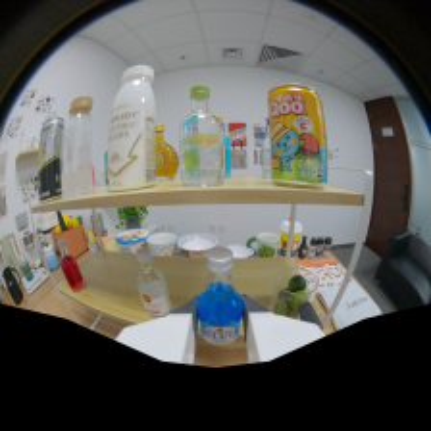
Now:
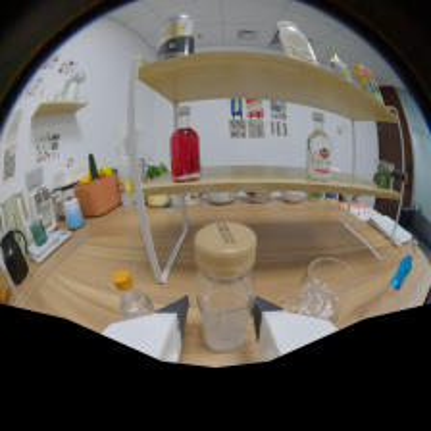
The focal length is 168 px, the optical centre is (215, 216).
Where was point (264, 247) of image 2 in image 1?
hidden
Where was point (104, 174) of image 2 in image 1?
[72, 225]
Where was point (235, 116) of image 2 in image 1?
hidden
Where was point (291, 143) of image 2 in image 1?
hidden
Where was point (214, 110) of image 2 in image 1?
hidden
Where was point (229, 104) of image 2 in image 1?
hidden
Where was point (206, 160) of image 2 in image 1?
hidden
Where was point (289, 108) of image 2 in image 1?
hidden
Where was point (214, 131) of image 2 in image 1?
hidden
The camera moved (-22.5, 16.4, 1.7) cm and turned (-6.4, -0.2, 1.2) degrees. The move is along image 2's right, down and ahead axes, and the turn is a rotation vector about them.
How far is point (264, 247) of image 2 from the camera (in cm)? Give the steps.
Match in image 1: hidden, so can't triangulate
Depth ≈ 34.5 cm
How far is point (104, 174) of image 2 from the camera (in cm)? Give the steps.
Match in image 1: (72, 225)
Lens distortion: too large to triangulate
Depth ≈ 56.3 cm
